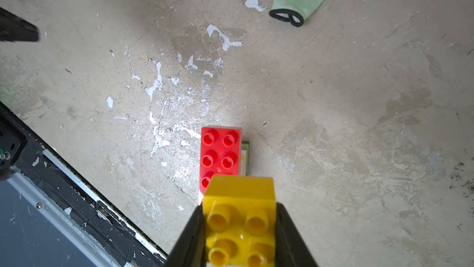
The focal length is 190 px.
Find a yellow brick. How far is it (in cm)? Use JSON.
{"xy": [239, 198], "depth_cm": 7.9}
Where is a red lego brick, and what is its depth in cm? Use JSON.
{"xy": [220, 138], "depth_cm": 15.2}
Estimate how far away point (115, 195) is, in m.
0.311
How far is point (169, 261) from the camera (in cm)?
6.2
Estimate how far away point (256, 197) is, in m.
0.080
